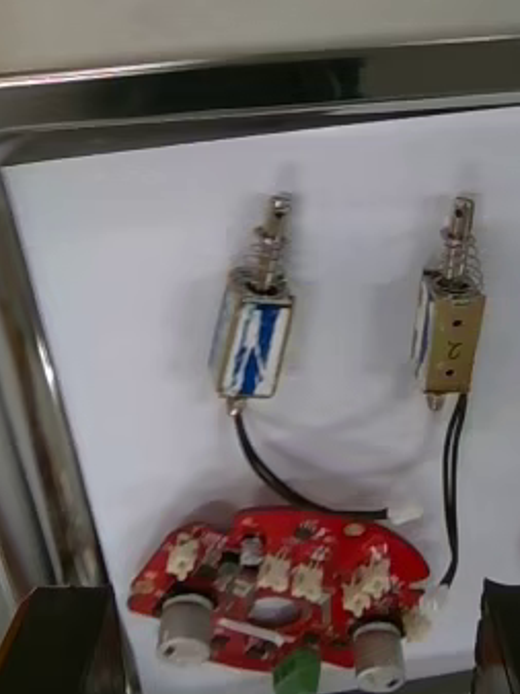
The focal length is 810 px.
From the camera's point of view, is the point at 83,157 more than 40 centimeters away? Write 1 for yes and 0 for no.
=> 0
Which is farther out, the point at 389,623 or the point at 11,343?
=> The point at 389,623
I'm checking: the point at 481,567 further than 10 centimeters from the camera? Write 1 for yes and 0 for no.
=> 1
Range to the point at 484,228?
=> Approx. 20.9 centimeters
